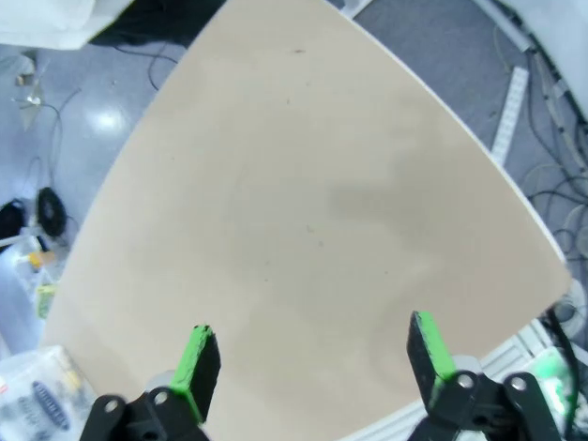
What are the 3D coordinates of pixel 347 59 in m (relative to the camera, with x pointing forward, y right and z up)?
(0.364, 0.062, 0.188)

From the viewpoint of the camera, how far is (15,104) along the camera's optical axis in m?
2.076

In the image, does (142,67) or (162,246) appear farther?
(142,67)

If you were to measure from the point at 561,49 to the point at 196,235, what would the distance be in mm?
1378

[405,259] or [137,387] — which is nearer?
[405,259]

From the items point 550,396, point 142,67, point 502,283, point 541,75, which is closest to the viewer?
point 502,283

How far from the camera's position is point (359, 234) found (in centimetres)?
39.3

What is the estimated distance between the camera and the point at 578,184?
3.656 feet

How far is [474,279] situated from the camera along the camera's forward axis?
0.349 meters

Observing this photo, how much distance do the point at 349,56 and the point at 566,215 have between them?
54.58 inches

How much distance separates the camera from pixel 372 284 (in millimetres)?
396

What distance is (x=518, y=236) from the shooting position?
0.325m

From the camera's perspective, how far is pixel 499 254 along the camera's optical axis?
33.6cm

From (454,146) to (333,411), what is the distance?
1.284 feet

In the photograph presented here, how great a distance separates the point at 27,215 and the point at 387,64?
289.9cm

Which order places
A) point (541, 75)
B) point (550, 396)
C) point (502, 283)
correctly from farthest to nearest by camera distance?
point (541, 75) → point (550, 396) → point (502, 283)

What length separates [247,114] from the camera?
0.419 metres

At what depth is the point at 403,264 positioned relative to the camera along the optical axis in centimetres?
37.8

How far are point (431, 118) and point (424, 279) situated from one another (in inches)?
7.18

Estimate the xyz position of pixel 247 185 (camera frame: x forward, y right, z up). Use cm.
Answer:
(43.6, -6.1, 4.6)

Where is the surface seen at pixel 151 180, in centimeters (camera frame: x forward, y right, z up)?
(49.2, -22.0, 6.2)

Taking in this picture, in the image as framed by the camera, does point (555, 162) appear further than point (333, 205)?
Yes

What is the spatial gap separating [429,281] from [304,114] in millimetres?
246
